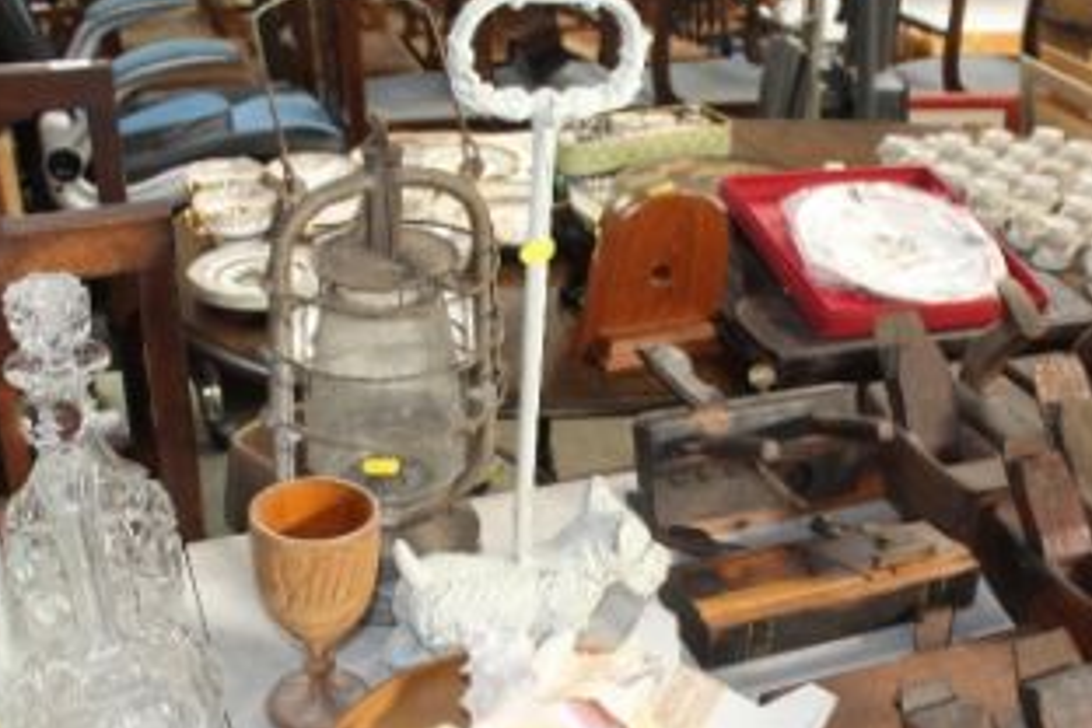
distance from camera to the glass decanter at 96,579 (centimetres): 121.2
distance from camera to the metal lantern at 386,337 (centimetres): 126.4
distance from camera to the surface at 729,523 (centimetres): 140.0
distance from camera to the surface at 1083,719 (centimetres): 114.4
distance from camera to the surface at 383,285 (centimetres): 121.8
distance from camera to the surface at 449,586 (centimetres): 125.5
